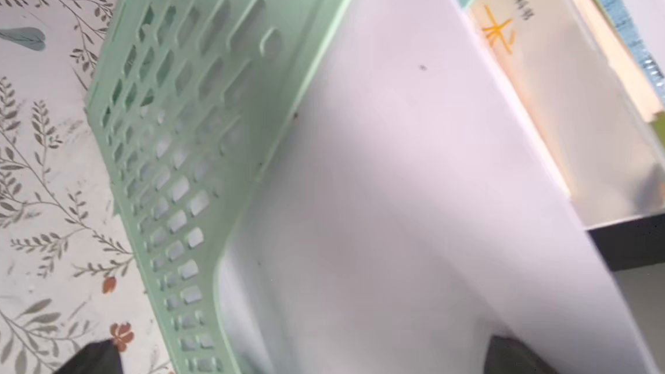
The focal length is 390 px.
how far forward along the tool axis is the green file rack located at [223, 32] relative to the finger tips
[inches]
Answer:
Roughly 3.2 in.
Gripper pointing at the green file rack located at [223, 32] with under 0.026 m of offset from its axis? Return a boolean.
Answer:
False
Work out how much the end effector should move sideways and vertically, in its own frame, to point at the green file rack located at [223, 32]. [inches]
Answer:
Left: 1.1 in and up: 2.2 in.
